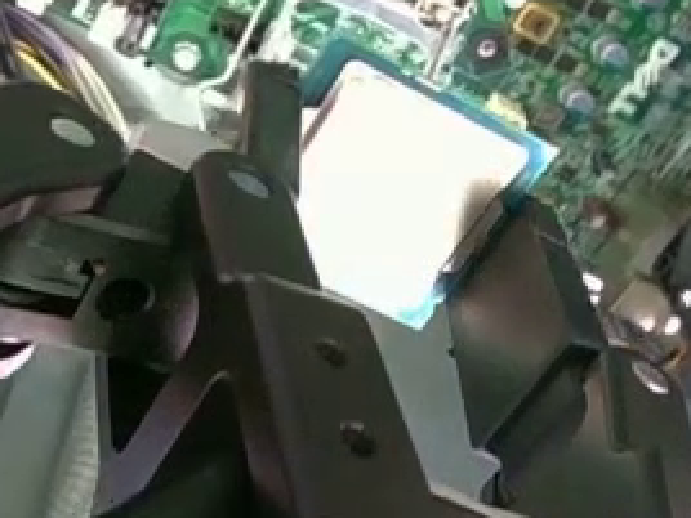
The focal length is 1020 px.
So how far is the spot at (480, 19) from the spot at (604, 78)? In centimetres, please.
4.3
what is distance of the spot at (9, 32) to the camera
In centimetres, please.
28.0
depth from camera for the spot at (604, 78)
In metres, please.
0.305
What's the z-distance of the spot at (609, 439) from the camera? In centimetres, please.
10.9
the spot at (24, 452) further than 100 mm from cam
yes
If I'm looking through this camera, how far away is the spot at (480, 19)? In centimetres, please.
29.4
